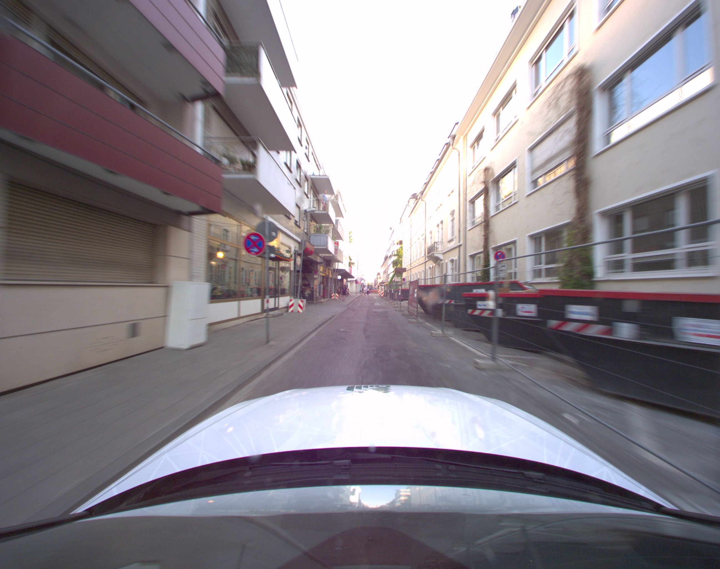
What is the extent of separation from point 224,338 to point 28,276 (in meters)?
3.97

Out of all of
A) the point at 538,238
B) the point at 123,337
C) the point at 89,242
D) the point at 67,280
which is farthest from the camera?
the point at 538,238

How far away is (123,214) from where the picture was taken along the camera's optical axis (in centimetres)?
519

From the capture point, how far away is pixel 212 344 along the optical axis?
663cm

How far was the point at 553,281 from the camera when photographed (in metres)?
10.4

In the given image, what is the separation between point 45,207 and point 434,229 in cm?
2849

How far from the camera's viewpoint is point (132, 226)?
216 inches

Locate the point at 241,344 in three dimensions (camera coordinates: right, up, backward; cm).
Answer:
(-317, -155, -690)

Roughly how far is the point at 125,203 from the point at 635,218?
1414 centimetres

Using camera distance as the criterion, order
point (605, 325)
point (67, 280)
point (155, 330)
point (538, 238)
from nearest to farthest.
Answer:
point (605, 325)
point (67, 280)
point (155, 330)
point (538, 238)

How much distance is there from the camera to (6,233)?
3.37 m

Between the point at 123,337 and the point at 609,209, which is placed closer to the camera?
the point at 123,337

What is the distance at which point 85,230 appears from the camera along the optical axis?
4.57 meters

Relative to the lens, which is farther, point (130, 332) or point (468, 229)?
point (468, 229)

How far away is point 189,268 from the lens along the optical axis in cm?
677

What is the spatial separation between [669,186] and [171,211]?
38.2 ft

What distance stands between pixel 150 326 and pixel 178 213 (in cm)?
264

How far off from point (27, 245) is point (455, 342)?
27.9 ft

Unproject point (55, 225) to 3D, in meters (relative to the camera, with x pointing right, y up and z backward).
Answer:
(-4.75, 0.87, -4.13)

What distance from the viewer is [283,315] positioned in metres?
13.5

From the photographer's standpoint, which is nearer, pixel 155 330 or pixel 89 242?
pixel 89 242

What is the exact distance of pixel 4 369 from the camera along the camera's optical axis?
11.0ft

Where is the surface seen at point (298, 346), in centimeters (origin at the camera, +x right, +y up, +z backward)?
(-183, -173, -739)
